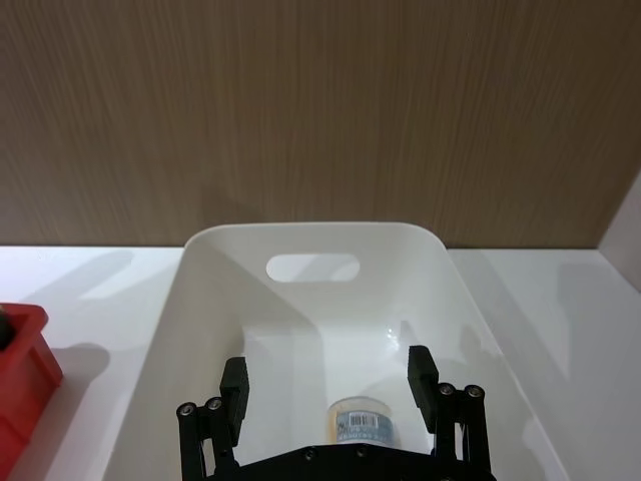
Which object, the point at (608, 204) or the point at (310, 91), has more distance to the camera?
Answer:
the point at (608, 204)
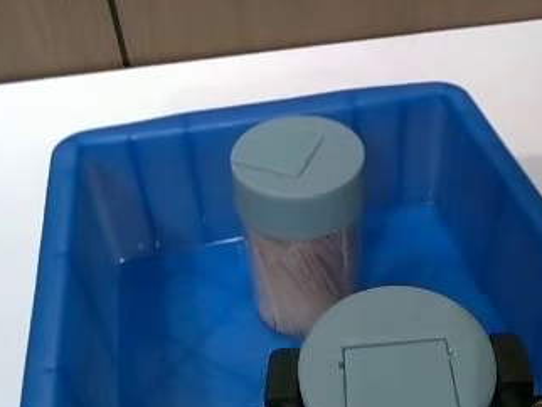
Which object, the point at (302, 24) or the point at (204, 283), has more distance to the camera?
Answer:
the point at (302, 24)
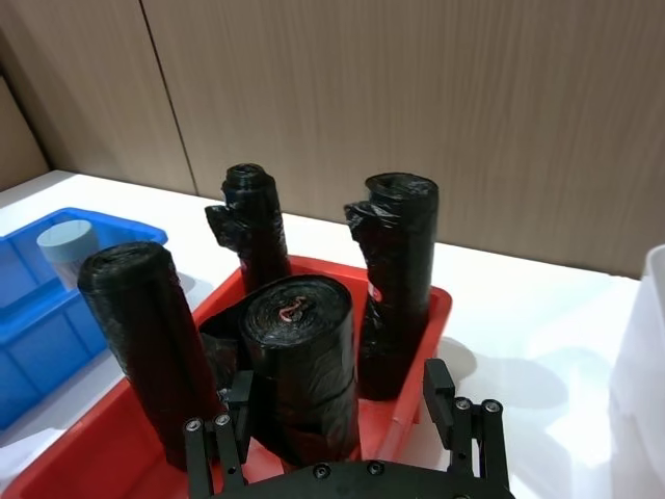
Which object, the point at (422, 61) or the point at (163, 307), has more distance to the camera?
Answer:
the point at (422, 61)
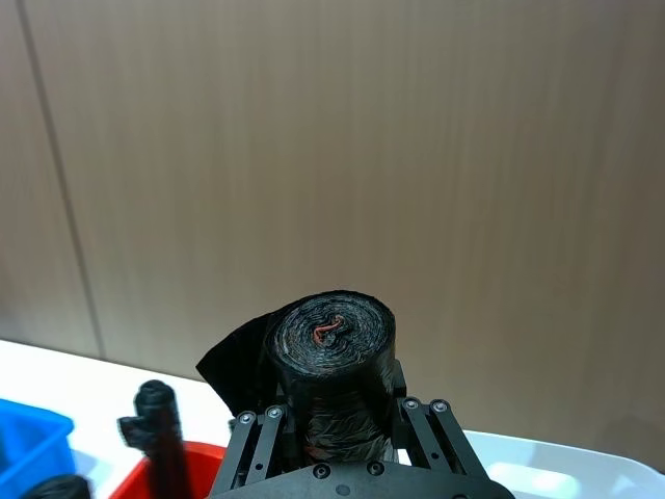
Which object, the point at (268, 282) or the point at (416, 161), has more distance to the camera?
Answer:
the point at (268, 282)
